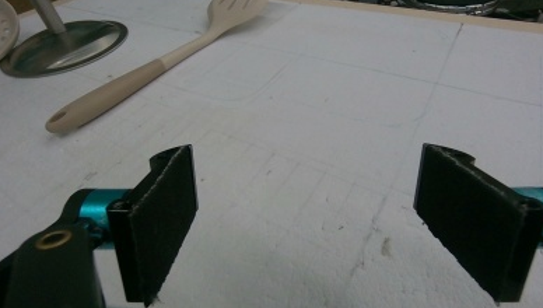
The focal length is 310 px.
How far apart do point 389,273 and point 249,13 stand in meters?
0.310

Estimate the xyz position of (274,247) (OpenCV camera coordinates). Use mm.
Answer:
(2, 50, 165)

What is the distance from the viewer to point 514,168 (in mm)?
184

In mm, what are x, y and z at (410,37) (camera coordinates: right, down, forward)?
(145, -122, 312)

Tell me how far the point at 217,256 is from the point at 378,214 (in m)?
0.092

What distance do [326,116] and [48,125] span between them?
0.220 m

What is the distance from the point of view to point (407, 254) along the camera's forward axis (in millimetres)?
155

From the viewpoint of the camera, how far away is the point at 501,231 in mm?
69

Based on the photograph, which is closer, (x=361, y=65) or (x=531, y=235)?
(x=531, y=235)

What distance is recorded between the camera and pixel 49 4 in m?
0.346

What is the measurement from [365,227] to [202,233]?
92 millimetres

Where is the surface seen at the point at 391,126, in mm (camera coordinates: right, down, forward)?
(88, -20, 221)

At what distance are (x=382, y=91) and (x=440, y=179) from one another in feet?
0.582

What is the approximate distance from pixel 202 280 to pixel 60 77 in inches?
11.67

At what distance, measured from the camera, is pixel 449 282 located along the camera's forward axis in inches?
5.63

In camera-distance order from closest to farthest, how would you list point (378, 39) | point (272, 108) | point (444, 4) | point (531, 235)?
point (531, 235)
point (272, 108)
point (378, 39)
point (444, 4)

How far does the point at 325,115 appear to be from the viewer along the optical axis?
9.33 inches

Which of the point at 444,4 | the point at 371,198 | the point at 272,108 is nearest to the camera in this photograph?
the point at 371,198

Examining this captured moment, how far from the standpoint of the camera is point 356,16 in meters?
0.360

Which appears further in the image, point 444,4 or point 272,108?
point 444,4

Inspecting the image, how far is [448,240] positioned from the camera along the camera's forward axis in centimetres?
8.8

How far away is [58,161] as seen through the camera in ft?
0.757

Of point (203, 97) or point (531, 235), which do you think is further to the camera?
point (203, 97)
